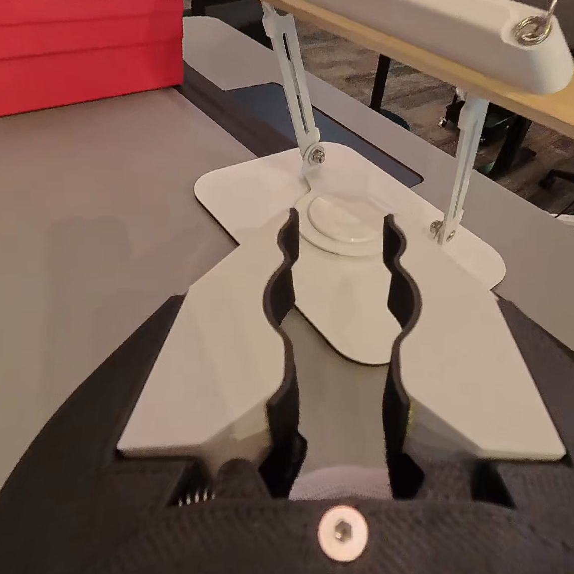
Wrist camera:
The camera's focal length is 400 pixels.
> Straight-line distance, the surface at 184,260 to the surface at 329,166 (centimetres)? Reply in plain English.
The actual distance between the surface at 184,260 and the surface at 329,166 is close to 16.6 cm.
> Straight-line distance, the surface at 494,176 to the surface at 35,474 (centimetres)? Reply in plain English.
The actual distance between the surface at 494,176 and the surface at 35,474 is close to 201.2 cm.
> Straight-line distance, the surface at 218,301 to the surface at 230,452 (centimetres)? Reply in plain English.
The actual distance between the surface at 218,301 and the surface at 230,452 is close to 3.5 cm.
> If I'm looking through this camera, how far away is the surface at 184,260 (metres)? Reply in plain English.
Measured from the camera, the surface at 184,260 is 0.290 m away.
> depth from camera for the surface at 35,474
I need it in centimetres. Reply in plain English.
The z-distance from the camera to the surface at 35,474 is 6.7 cm.
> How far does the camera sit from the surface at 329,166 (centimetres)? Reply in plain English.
The distance from the camera to the surface at 329,166 is 37.1 cm.
